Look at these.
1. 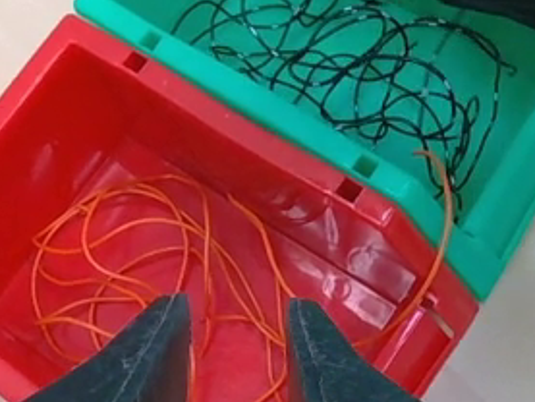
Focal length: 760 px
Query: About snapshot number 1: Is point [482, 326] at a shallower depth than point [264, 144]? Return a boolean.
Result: false
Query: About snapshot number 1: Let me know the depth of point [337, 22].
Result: 34.8 centimeters
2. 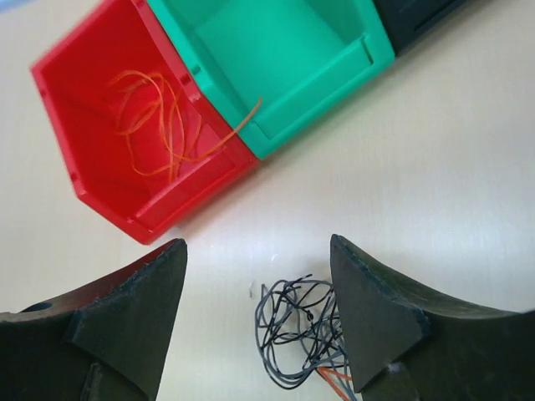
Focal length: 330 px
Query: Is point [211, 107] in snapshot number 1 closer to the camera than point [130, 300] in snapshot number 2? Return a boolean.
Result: false
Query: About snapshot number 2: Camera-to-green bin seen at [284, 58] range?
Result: 27.8 centimeters
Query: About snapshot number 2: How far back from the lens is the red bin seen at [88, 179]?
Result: 24.8 centimeters
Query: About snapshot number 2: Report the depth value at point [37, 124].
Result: 37.1 centimeters
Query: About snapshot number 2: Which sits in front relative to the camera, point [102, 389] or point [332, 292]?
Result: point [102, 389]
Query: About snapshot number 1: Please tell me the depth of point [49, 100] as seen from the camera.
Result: 27.5 centimeters
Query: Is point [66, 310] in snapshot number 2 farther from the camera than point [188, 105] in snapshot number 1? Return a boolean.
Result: false
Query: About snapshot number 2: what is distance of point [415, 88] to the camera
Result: 24.2 centimeters
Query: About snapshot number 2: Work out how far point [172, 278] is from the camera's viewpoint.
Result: 12.7 centimeters
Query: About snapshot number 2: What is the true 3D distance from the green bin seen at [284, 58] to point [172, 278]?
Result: 21.9 centimeters
